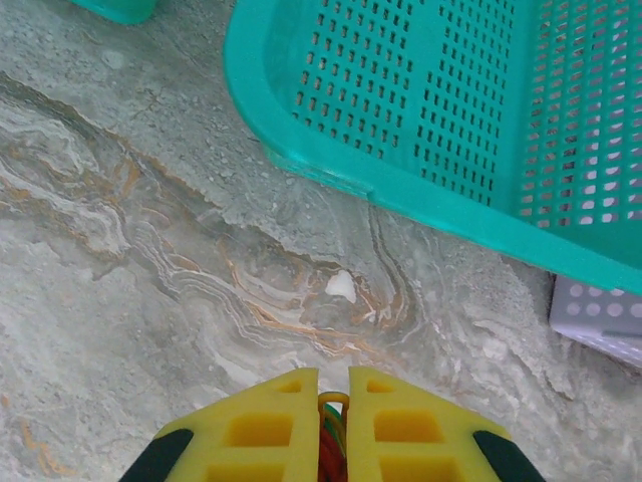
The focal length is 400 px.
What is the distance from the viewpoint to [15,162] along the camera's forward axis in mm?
185

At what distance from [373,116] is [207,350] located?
181 mm

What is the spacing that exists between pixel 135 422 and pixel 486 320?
0.770 ft

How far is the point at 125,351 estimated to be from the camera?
0.634 feet

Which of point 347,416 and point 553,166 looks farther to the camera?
point 553,166

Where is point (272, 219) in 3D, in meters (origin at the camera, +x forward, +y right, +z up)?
(0.232, -0.032, 0.013)

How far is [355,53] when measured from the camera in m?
0.267

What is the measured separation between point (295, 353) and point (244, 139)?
129 millimetres

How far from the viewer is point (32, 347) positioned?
17.8 cm

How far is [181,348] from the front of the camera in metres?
0.204

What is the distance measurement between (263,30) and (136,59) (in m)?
0.121

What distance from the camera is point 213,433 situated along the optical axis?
0.205 ft

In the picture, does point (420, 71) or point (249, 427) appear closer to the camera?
point (249, 427)

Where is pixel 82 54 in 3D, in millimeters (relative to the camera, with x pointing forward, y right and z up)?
(202, -126, 97)

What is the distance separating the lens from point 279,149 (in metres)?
0.129

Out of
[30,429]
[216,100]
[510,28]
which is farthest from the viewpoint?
[510,28]

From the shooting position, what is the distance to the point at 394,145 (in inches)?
10.78

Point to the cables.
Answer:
(333, 442)
